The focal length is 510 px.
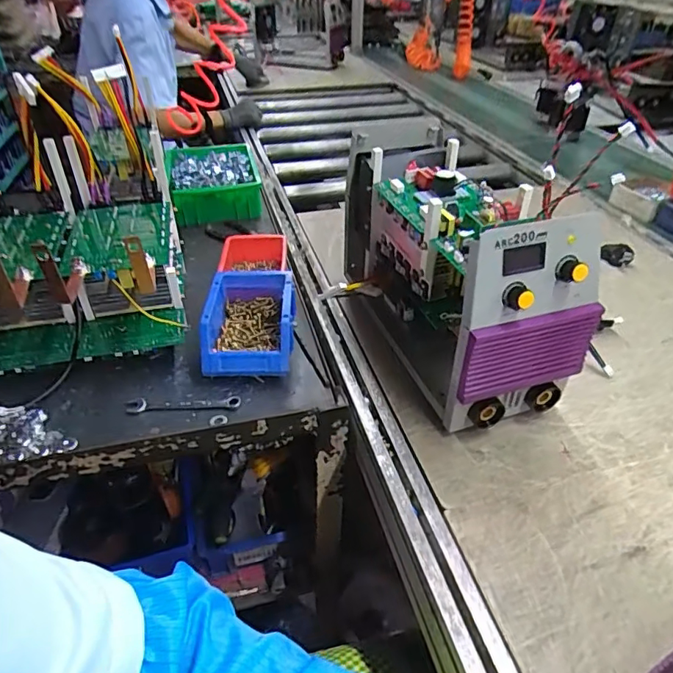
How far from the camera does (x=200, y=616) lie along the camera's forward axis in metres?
0.303

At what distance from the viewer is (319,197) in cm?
120.4

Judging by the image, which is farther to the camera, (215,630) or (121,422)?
(121,422)

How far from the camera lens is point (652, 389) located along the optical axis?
2.107 feet

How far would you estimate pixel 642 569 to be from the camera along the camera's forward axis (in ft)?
1.507

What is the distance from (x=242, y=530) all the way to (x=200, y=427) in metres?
0.370

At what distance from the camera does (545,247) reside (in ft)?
1.548

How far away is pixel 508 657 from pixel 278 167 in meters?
1.170

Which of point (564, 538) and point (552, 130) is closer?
point (564, 538)

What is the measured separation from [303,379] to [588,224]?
0.356m

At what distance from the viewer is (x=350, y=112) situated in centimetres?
166.3

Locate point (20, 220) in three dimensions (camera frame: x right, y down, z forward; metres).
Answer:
(-0.417, -0.152, 0.676)

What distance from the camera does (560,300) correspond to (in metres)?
0.502

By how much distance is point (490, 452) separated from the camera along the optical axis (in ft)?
1.854

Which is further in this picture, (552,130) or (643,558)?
(552,130)

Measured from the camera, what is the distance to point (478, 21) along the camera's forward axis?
2161 millimetres

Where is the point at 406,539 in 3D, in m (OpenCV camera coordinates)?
(0.068, 0.196, 0.494)

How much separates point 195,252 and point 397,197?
41.0 centimetres

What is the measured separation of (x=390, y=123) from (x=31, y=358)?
4.873 feet

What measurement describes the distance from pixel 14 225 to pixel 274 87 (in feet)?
4.029

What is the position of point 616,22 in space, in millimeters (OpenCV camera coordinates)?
(972, -1090, 1779)

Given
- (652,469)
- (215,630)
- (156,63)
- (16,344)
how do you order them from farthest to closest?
(156,63), (16,344), (652,469), (215,630)

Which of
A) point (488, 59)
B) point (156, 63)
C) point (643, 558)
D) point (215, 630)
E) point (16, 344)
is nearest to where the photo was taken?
point (215, 630)
